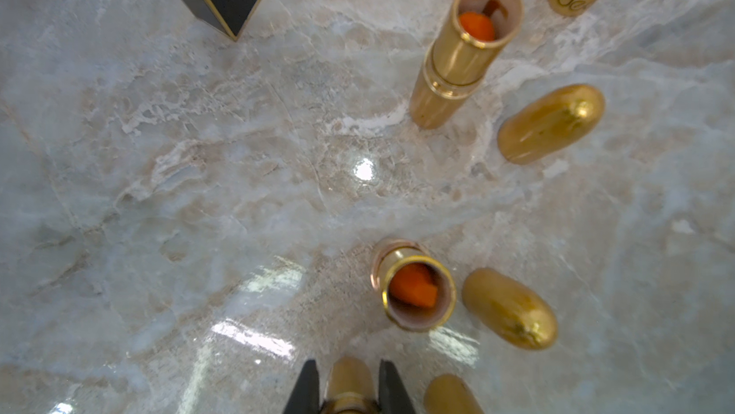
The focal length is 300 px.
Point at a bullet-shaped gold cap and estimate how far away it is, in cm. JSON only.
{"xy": [501, 301], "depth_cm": 9.8}
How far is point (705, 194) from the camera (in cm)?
12.2
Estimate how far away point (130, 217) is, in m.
0.131
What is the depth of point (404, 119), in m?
0.128
